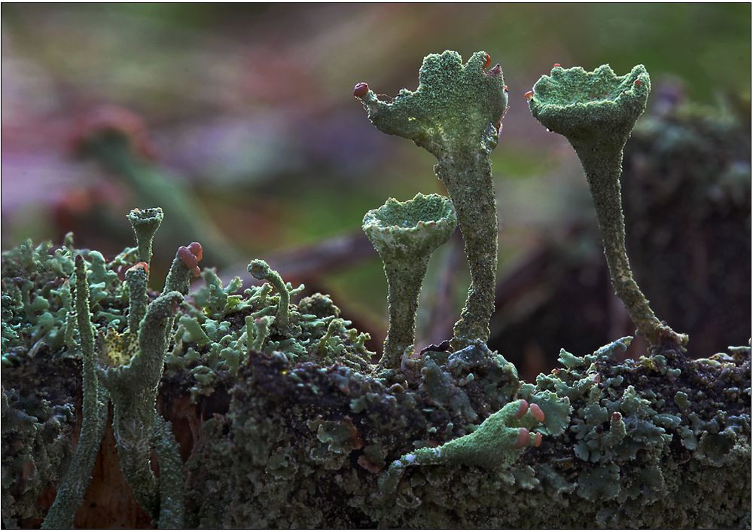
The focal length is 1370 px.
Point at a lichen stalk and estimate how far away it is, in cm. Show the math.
Pixel: (89, 415)
Endpoints: (71, 526), (83, 257)
Apparent size = √((83 - 71)² + (526 - 257)²) = 269 px
Real size ≈ 1.9 cm
Distance from the camera = focal length · real size / apparent size = 1370 · 1.9 / 269 = 9.7 cm
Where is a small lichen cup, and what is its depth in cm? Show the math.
Pixel: (461, 159)
Endpoints: (437, 55), (486, 340)
Apparent size = √((486 - 437)² + (340 - 55)²) = 289 px
Real size ≈ 2.0 cm
Distance from the camera = focal length · real size / apparent size = 1370 · 2.0 / 289 = 9.5 cm
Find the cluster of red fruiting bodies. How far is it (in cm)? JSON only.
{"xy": [525, 432], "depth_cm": 8.9}
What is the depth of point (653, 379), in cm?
9.8
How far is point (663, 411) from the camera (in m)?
0.096
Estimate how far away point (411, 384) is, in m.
0.095
